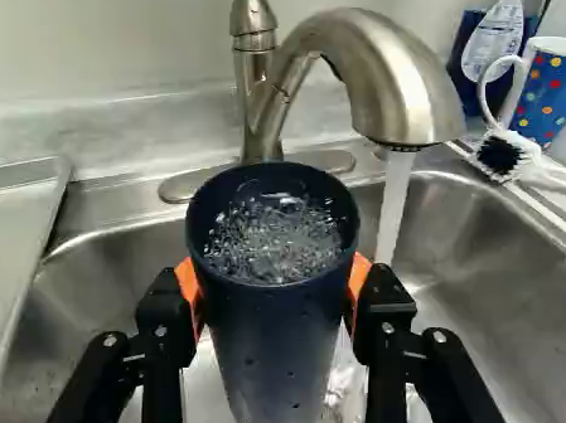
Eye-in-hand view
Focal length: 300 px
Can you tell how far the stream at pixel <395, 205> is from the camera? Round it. 18 cm
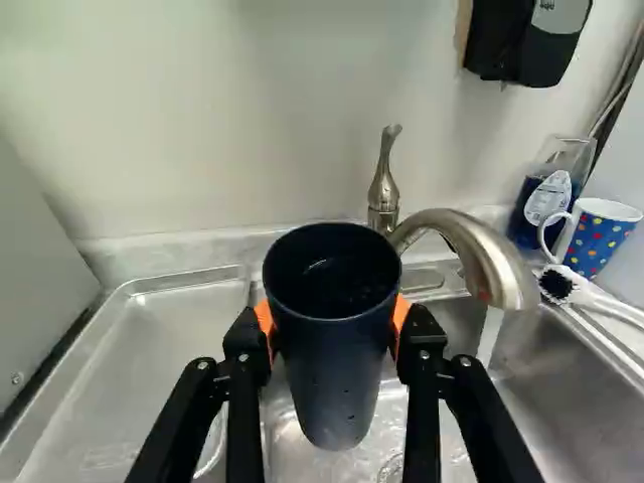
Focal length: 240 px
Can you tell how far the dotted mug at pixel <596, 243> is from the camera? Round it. 39 cm
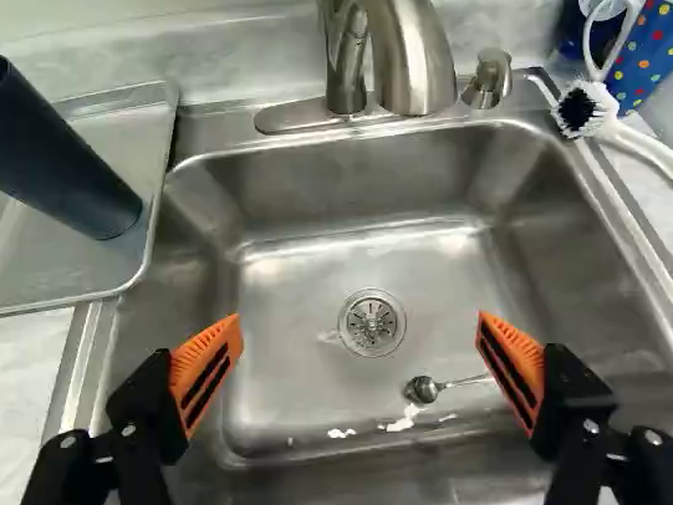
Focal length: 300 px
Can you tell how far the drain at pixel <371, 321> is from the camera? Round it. 50 cm
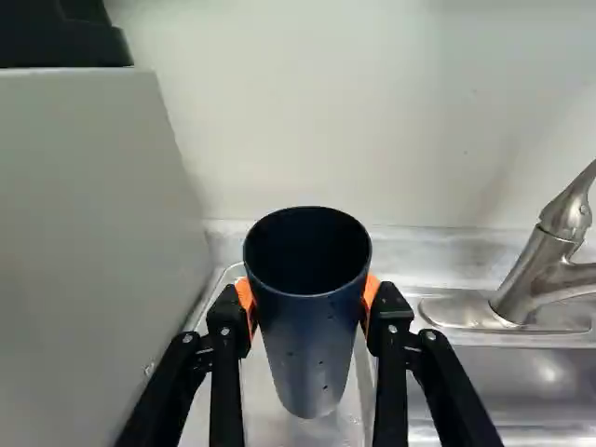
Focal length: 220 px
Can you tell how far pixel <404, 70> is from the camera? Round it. 28 cm
